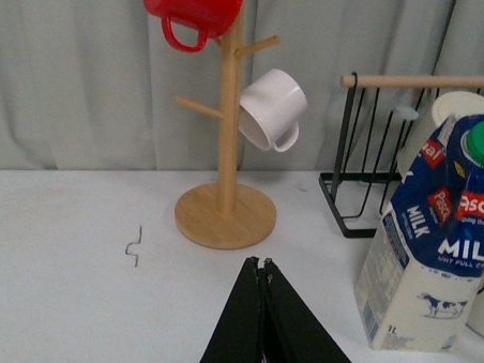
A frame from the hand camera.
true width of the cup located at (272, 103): 0.07 meters.
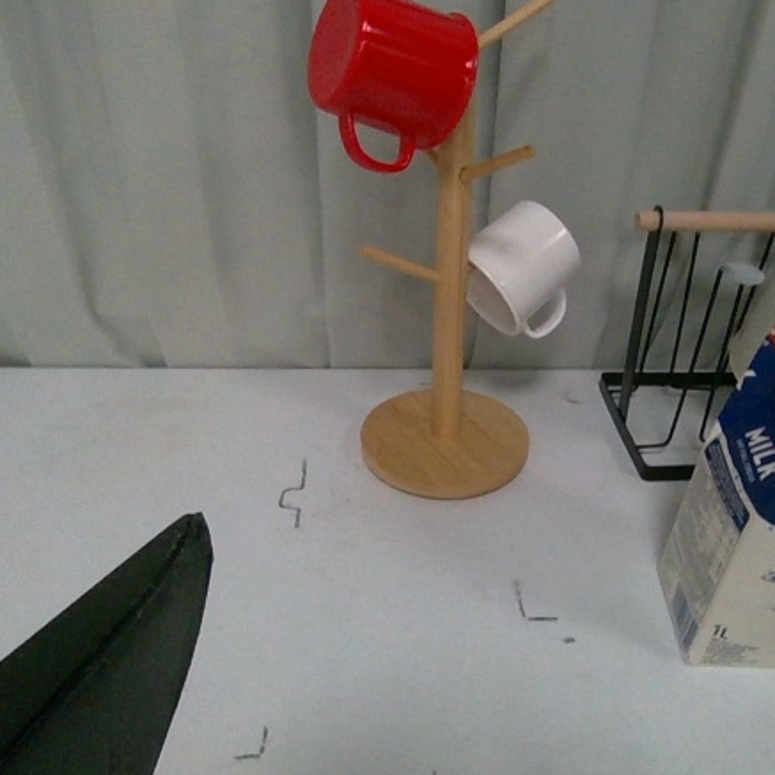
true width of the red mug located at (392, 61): 0.09 meters.
